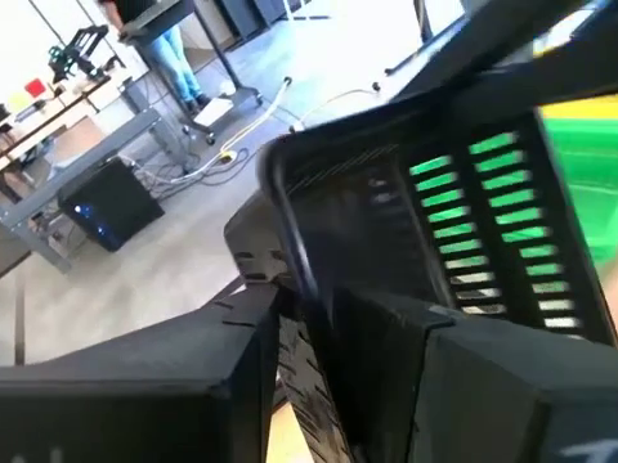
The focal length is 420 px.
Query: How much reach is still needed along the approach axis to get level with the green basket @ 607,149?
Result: Approx. 8.0 inches
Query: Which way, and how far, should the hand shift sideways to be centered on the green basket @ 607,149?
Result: Right 9.1 inches
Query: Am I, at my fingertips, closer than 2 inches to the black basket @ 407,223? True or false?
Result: False
